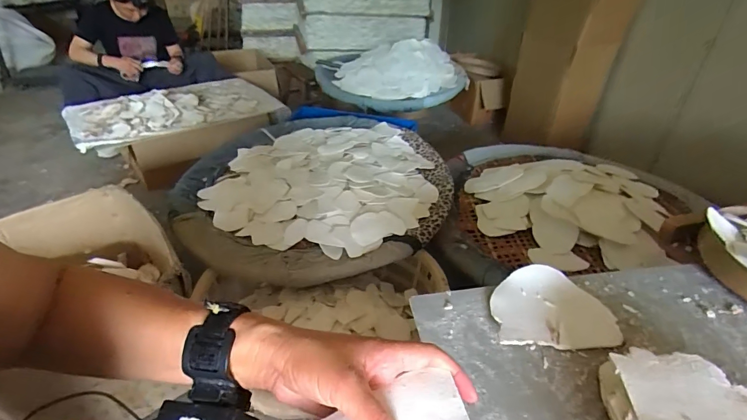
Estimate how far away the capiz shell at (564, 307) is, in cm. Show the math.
Endpoints: (490, 315), (614, 315)
True size ≈ 16.4 cm
Size in pixels = 614 - 490 = 124 px
Focal length ≈ 390 px
Distance from the camera = focal length * true size / size in pixels = 390 * 16.4 / 124 = 51.6 cm
